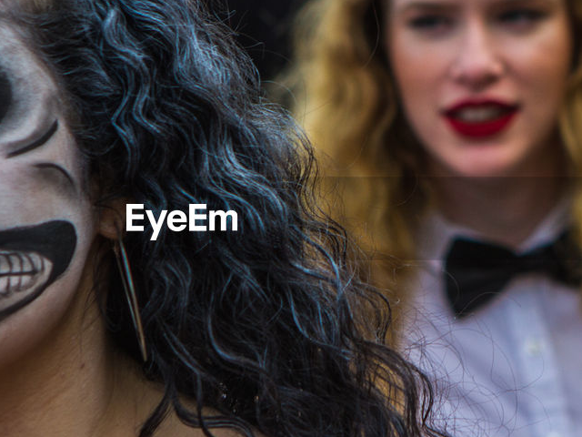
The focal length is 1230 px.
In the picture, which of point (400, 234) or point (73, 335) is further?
point (400, 234)

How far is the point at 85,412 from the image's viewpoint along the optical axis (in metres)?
1.64

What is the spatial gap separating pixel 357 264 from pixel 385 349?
0.16m

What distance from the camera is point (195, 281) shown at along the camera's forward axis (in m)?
1.70

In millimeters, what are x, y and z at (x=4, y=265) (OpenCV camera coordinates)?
(-351, 57, 1499)

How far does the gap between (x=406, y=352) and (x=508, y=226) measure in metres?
1.12

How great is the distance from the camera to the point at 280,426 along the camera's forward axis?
1691 mm

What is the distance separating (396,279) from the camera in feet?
9.04

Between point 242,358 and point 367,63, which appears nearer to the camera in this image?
point 242,358

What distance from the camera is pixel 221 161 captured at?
1672 mm

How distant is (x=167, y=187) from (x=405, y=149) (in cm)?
151

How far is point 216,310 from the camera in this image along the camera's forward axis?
1.69 metres

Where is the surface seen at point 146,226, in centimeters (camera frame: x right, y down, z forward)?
(-19, 1, 165)

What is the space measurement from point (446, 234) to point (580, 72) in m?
0.51

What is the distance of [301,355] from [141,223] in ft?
0.97

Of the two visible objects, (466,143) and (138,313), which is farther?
(466,143)

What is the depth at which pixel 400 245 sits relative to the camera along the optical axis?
9.60 ft

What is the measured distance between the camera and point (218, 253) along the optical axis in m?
1.70

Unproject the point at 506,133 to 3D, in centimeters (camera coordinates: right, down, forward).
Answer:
(50, -20, 286)

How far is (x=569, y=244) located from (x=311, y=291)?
4.38ft

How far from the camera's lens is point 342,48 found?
10.3ft
